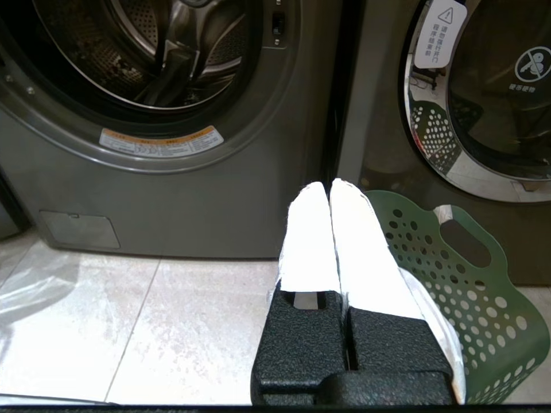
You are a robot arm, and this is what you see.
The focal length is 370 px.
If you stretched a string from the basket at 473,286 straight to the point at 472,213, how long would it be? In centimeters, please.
18.8 centimeters
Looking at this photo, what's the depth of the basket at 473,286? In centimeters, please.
59.6 centimeters
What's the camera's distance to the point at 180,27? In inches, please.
41.2 inches
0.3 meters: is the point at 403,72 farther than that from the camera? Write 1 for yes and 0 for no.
1
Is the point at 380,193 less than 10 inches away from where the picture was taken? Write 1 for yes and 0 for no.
0
